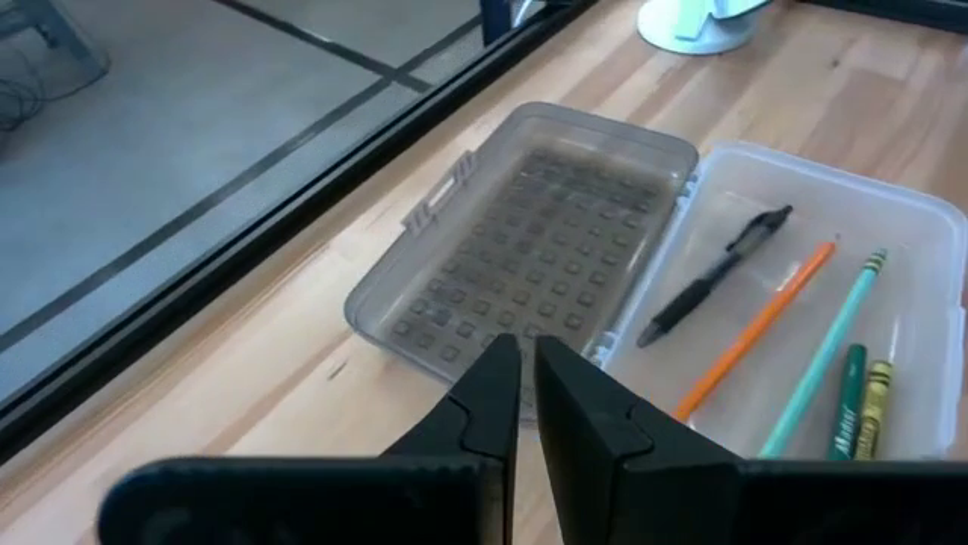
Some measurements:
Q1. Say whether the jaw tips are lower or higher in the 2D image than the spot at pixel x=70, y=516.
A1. In the 2D image, the jaw tips appear higher than the spot at pixel x=70, y=516.

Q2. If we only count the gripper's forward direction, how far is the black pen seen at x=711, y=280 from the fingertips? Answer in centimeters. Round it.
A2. Counting only the direction the gripper points, the black pen seen at x=711, y=280 is ahead of the jaw tips by 16 centimeters.

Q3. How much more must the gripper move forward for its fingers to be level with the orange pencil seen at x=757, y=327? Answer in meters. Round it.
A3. Depth-wise, along the approach, the orange pencil seen at x=757, y=327 lies in front of the fingers by 0.14 meters.

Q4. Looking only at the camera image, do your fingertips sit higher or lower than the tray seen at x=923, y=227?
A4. The fingertips are lower in the camera image.

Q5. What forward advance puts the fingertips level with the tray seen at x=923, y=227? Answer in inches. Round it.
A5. The along-axis distance from the fingertips to the tray seen at x=923, y=227 works out to 7 inches.

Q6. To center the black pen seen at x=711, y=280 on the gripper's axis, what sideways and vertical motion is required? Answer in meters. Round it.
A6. To line the gripper up with the black pen seen at x=711, y=280 in its own frame, it should move 0.12 meters to the right and 0.04 meters down.

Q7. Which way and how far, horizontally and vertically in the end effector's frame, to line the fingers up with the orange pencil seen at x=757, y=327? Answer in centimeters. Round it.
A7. Aligning the claw with the orange pencil seen at x=757, y=327 in the end effector's frame takes 13 centimeters to the right and 6 centimeters down.

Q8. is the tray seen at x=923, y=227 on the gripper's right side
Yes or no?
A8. yes

